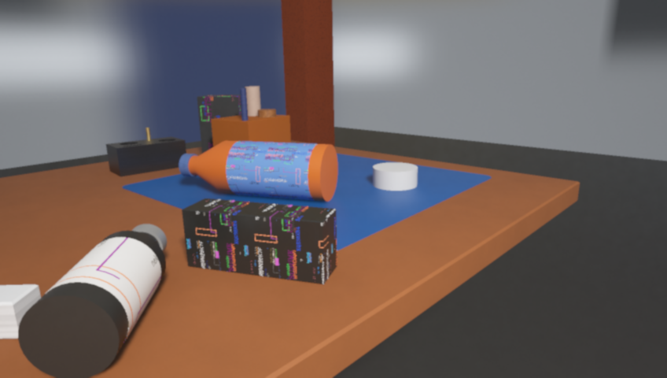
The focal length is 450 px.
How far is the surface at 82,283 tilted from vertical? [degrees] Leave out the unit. 79
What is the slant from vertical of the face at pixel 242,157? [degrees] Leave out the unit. 35
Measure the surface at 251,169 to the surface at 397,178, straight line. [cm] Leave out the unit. 18.8
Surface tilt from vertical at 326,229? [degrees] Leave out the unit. 0
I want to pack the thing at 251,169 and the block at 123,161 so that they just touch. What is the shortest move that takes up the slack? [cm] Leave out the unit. 14.4
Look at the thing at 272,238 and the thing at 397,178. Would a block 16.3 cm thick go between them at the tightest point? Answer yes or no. Yes.
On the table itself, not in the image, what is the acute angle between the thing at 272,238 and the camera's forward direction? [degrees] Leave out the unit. 72
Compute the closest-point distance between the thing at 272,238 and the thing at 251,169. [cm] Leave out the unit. 14.3
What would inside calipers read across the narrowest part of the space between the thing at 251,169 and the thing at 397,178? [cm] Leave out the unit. 5.7
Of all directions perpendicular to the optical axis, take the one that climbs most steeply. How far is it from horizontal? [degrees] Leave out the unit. 75
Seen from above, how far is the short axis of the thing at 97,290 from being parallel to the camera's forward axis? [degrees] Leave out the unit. 84
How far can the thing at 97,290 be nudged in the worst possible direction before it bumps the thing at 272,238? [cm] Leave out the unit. 1.4
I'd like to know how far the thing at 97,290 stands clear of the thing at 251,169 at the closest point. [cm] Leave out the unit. 18.3
